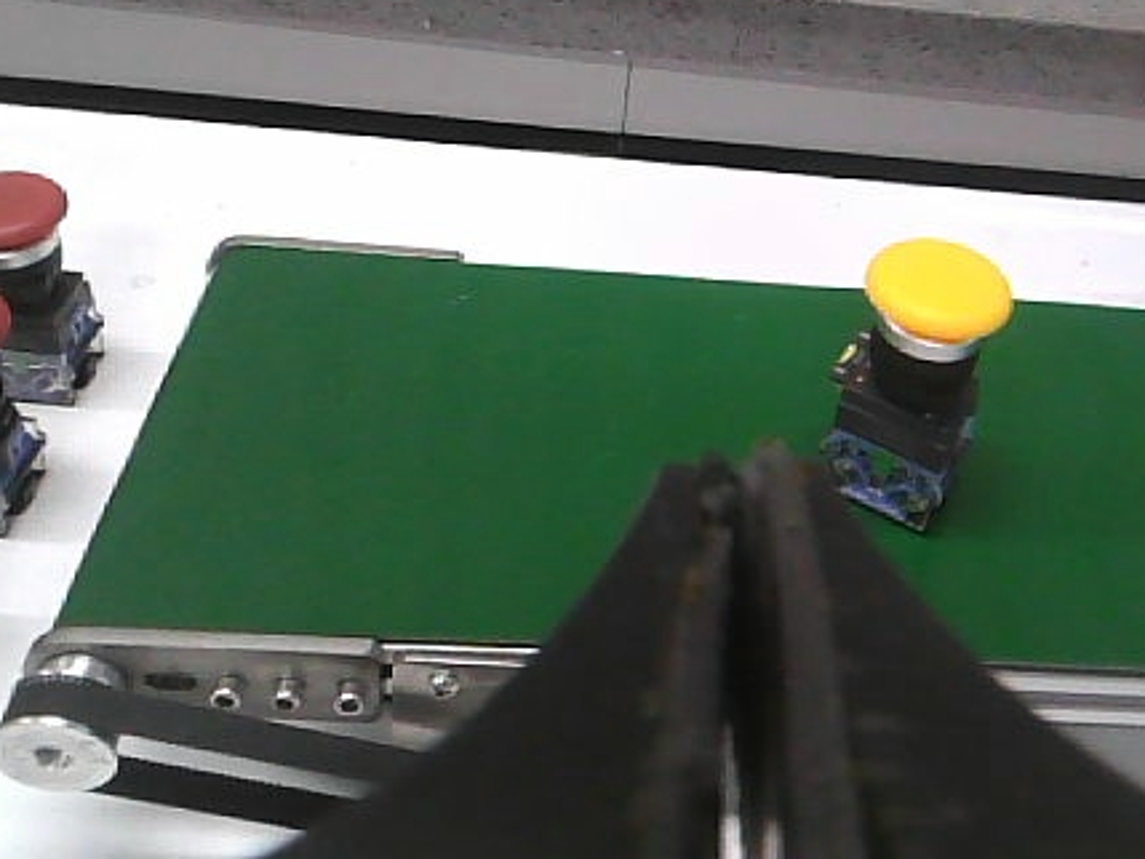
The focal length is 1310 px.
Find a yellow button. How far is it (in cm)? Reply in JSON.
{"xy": [938, 292], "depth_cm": 32.6}
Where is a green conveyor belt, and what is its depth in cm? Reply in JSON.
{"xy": [393, 446], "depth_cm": 36.7}
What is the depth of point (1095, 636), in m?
0.34
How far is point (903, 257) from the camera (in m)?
0.34
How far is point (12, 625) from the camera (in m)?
0.39
